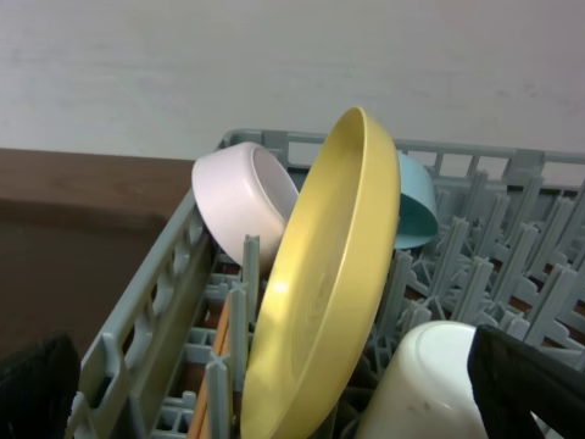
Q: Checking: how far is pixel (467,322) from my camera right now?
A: 298 millimetres
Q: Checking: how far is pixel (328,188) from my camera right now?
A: 273 millimetres
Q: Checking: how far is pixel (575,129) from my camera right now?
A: 583 millimetres
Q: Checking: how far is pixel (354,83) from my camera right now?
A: 558 millimetres
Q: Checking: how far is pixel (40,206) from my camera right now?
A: 448 millimetres
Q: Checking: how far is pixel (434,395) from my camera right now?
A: 163 millimetres
